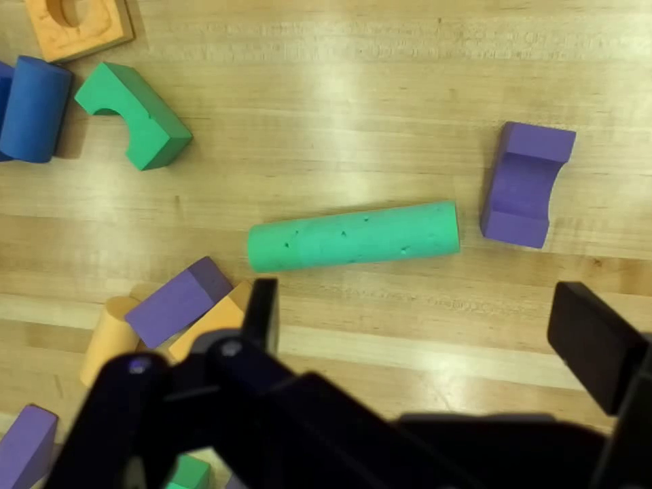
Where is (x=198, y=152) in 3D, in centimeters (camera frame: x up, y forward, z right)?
(7.4, 40.1, -10.3)

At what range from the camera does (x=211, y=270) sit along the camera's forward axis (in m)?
0.41

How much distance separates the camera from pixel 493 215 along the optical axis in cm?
32.5

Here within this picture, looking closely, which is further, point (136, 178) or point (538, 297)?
point (136, 178)

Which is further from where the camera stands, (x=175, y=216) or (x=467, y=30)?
(x=175, y=216)

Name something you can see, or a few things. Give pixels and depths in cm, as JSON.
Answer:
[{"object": "blue cylinder", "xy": [35, 109], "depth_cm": 39.4}, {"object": "purple brick", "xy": [178, 301], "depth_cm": 39.6}, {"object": "orange block", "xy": [216, 322], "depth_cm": 39.2}, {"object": "pale orange cylinder", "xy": [111, 340], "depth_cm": 42.1}, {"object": "purple arch", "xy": [528, 184], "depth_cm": 33.0}, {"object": "long green cylinder", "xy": [355, 237], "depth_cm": 35.4}]

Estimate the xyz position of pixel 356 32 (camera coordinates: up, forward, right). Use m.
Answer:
(0.150, 0.352, 0.021)

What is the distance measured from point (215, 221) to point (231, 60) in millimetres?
127

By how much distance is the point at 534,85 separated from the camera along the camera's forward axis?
33.5 cm

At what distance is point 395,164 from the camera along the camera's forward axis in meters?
0.37

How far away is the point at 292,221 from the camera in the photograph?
373 mm

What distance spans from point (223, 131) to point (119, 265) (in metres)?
0.16

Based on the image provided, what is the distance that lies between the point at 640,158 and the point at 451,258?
14.0 centimetres

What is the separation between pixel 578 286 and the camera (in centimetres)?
14.7

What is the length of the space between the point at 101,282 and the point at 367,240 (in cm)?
25.7

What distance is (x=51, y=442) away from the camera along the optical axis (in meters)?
0.51

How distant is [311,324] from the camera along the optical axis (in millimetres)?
415

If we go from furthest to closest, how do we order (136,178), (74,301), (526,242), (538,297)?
1. (74,301)
2. (136,178)
3. (538,297)
4. (526,242)
